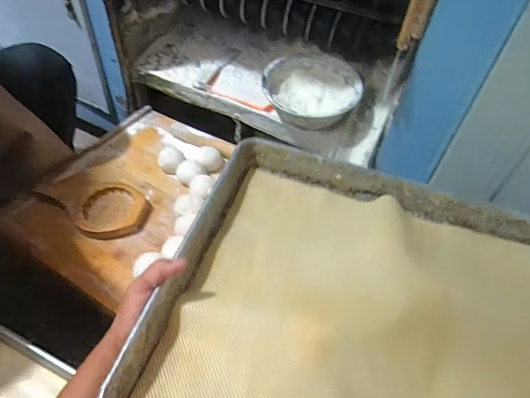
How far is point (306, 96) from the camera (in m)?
0.774
